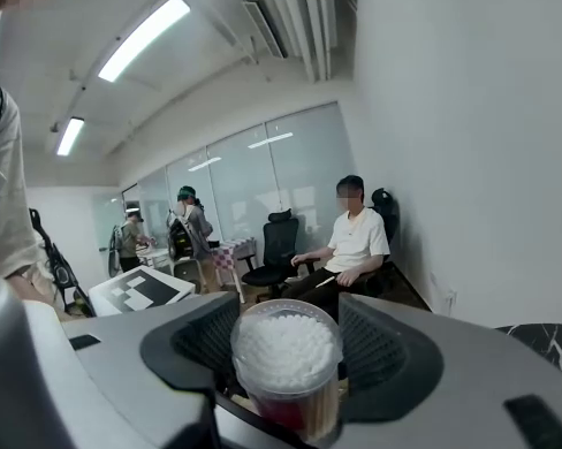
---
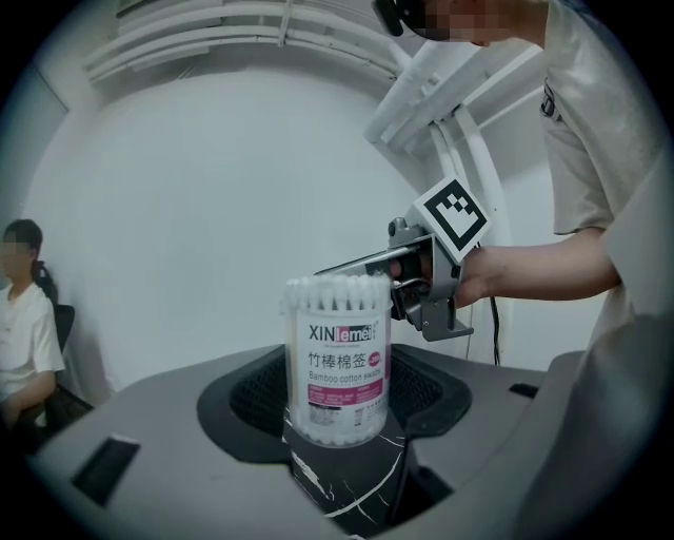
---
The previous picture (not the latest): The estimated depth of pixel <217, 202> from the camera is 295 cm.
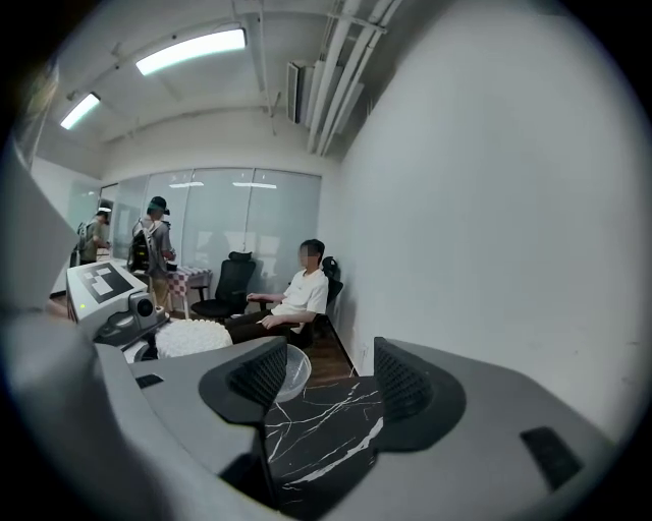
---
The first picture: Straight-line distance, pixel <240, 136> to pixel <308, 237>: 198 cm.
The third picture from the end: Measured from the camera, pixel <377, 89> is 129 cm away.
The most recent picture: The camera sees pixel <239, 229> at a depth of 228 cm.
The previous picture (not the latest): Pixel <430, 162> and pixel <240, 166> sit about 144 cm from each other.
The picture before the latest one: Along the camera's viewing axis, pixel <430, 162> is 112 cm out.
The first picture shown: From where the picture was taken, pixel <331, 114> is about 217 cm away.
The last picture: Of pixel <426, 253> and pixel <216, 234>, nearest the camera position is pixel <426, 253>.
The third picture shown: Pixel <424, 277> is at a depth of 67 cm.
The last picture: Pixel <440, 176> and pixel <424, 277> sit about 49 cm from each other.
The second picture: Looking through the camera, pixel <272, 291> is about 69 cm away.
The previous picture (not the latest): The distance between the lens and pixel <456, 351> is 69 cm.
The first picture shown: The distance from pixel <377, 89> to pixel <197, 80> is 298 cm.
